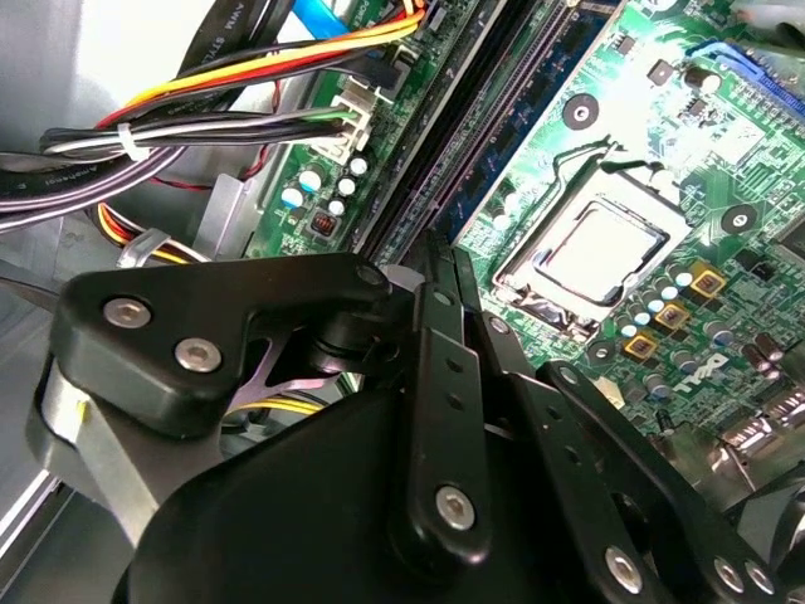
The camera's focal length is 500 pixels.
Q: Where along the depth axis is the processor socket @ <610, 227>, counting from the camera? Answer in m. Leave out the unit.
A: 0.18
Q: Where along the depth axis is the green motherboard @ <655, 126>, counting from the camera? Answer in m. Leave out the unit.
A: 0.17
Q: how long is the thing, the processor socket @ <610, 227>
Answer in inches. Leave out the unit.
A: 3
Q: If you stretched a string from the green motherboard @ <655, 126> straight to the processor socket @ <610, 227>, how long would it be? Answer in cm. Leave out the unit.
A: 4
